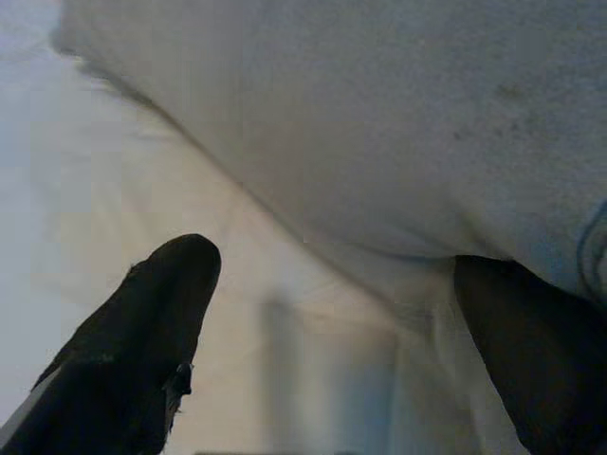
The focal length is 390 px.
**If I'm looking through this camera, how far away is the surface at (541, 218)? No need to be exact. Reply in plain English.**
The depth of the surface at (541, 218) is 6 centimetres.

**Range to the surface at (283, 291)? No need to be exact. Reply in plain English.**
Looking through the camera, the surface at (283, 291) is about 19 centimetres away.

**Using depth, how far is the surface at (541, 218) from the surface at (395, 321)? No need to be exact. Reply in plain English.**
The distance separating the surface at (541, 218) and the surface at (395, 321) is roughly 12 centimetres.

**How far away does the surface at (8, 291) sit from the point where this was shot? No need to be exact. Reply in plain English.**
The depth of the surface at (8, 291) is 23 centimetres.

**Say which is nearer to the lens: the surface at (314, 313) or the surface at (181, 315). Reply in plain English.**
Weighing the surface at (314, 313) against the surface at (181, 315) for camera distance, the nearer is the surface at (181, 315).

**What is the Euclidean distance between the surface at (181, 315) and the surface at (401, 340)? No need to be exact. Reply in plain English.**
Measured in 3D, the distance from the surface at (181, 315) to the surface at (401, 340) is 12 centimetres.

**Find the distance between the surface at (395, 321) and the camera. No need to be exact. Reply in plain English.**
The surface at (395, 321) appears at a camera distance of 18 centimetres.

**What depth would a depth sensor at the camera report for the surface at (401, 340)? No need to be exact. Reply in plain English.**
The surface at (401, 340) has a depth from the camera of 17 centimetres.

